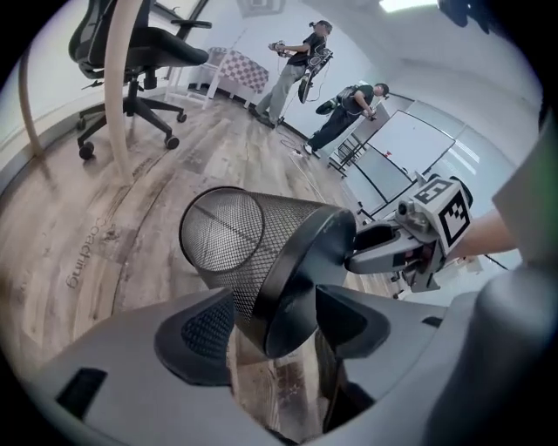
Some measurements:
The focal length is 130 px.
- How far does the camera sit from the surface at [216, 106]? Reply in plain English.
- 4 ft, roughly.
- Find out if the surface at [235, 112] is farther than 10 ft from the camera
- No
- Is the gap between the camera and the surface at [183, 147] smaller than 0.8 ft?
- No
